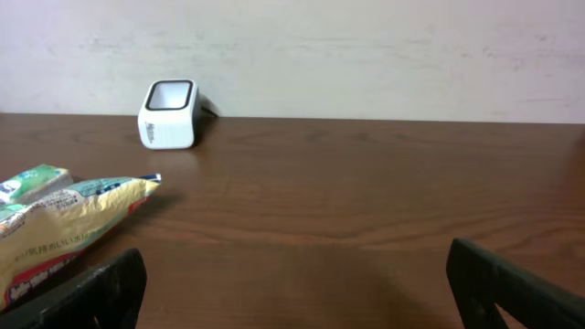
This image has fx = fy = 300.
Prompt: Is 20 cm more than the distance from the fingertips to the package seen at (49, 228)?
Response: no

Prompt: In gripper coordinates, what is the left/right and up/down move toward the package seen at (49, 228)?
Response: 20.4 cm left, then 8.3 cm down

